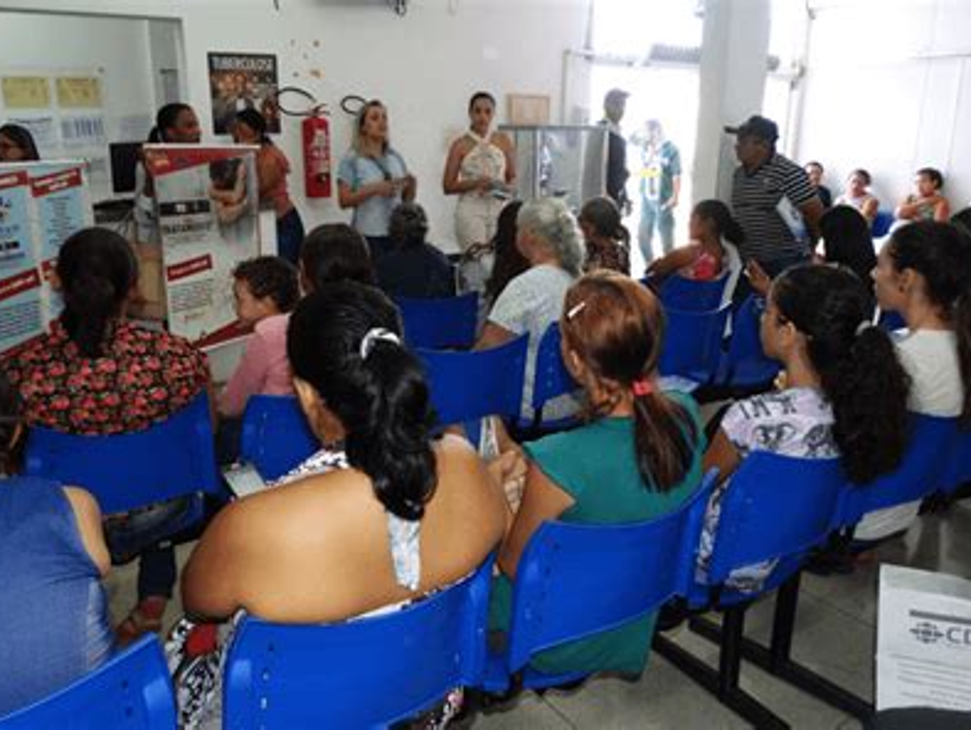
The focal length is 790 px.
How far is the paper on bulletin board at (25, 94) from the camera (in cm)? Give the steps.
Opposite edges: (0, 91), (50, 91)
Actual size: about 31.8 cm
Apparent size = 50 - 0 = 50 px
Distance = focal length * actual size / apparent size = 790 * 31.8 / 50 = 502.4 cm
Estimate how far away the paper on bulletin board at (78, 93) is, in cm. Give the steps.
Opposite edges: (55, 91), (102, 91)
Actual size: about 30.9 cm
Apparent size = 102 - 55 = 47 px
Distance = focal length * actual size / apparent size = 790 * 30.9 / 47 = 519.4 cm
